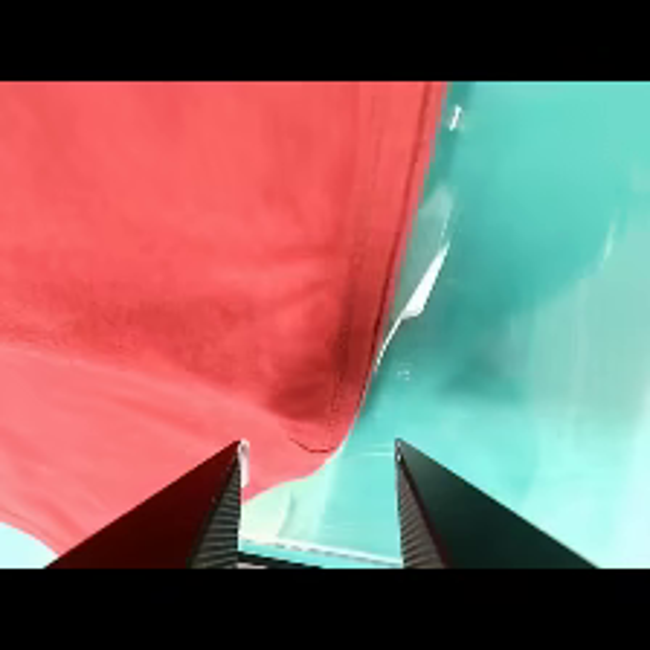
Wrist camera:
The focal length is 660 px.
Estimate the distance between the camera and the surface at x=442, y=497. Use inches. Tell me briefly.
5.1 in.
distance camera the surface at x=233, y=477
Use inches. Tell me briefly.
The depth is 5.9 in.
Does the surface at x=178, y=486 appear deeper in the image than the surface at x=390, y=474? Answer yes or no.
No
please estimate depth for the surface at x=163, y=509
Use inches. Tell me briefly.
Estimated at 4.9 in.
